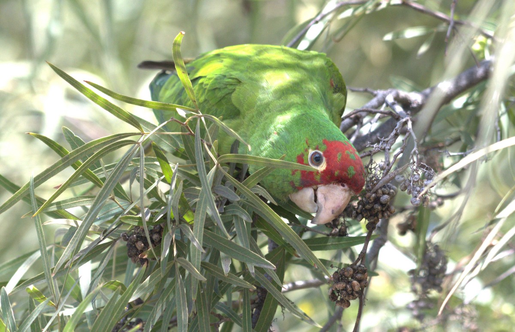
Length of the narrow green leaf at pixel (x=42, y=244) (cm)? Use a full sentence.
In the real world, the longest dimension of the narrow green leaf at pixel (x=42, y=244) is about 6.3 cm.
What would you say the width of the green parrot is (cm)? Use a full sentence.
The estimated width of the green parrot is 9.0 cm.
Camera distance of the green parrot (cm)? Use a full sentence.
The distance between the lens and the green parrot is 45.6 cm.
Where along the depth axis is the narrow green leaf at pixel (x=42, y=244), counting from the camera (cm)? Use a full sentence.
The estimated depth of the narrow green leaf at pixel (x=42, y=244) from the camera is 36.4 cm.
